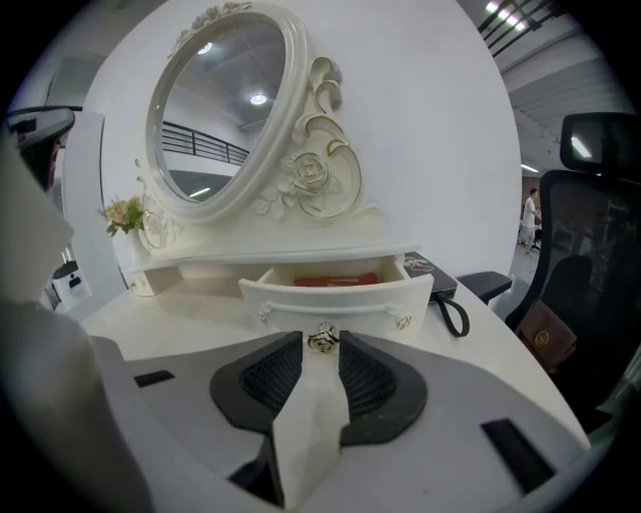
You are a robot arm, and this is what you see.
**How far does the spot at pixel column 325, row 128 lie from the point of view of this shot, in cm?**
20.8cm or so.

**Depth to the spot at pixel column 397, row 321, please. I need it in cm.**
11.2cm or so.

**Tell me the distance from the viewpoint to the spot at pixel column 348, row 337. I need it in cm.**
9.5cm.

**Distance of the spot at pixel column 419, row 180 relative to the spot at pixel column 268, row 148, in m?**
Somewhere around 0.277m.

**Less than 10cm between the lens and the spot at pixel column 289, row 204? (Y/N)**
N

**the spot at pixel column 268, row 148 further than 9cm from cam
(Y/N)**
Y

